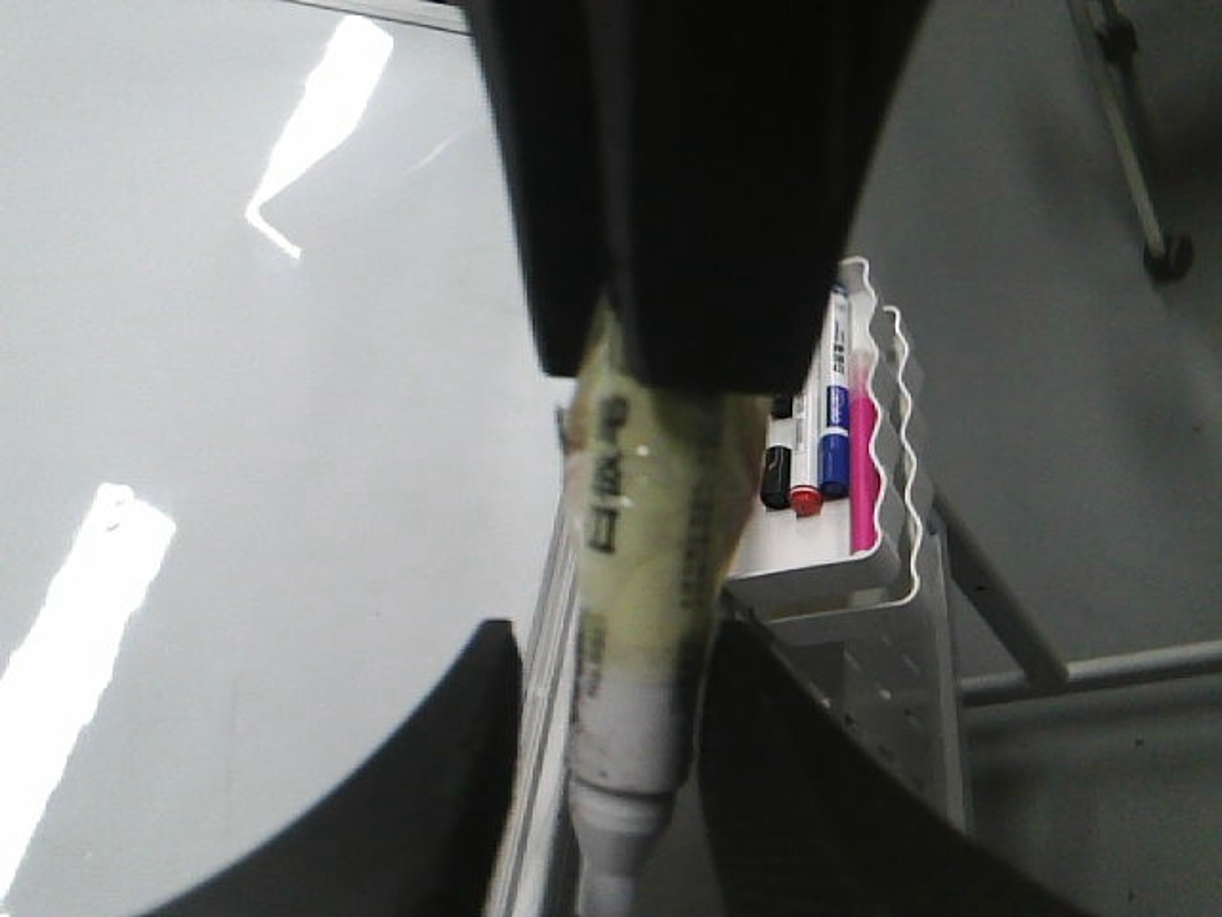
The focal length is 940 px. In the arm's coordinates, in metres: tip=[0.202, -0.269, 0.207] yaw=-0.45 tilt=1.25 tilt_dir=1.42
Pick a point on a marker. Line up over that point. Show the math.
Marker: at (642, 575)
Spot straight below the gripper: (608, 688)
Gap right in the image: about 0.015 m
Gap up in the image: about 0.003 m
Image right, in the arm's axes = (cos(yaw), sin(yaw)) = (cos(-0.45), sin(-0.45)) = (0.900, -0.435)
Image up, in the arm's axes = (-sin(yaw), cos(yaw)) = (0.435, 0.900)
Move = gap right * image right + gap up * image up = 0.015 * (0.900, -0.435) + 0.003 * (0.435, 0.900) = (0.015, -0.004) m
Goal = tip + move = (0.202, -0.269) + (0.015, -0.004) = (0.217, -0.273) m
Distance to move = sqrt(0.015^2 + (-0.004)^2) = 0.016 m
Lined up before the move (within 0.02 m)? 0.016 < 0.02, so yes
